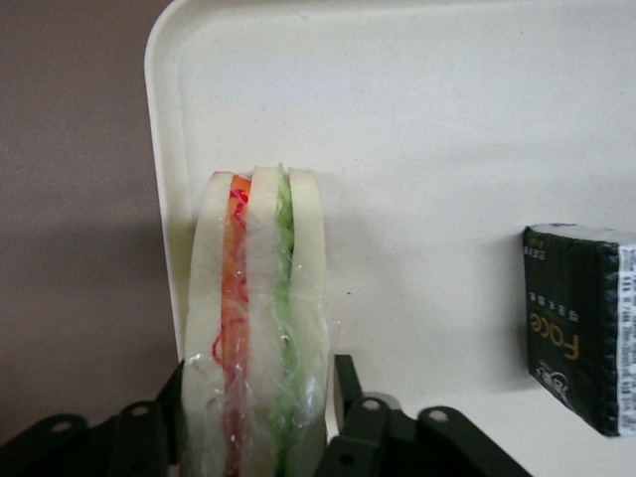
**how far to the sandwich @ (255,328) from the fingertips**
About 0.055 metres.

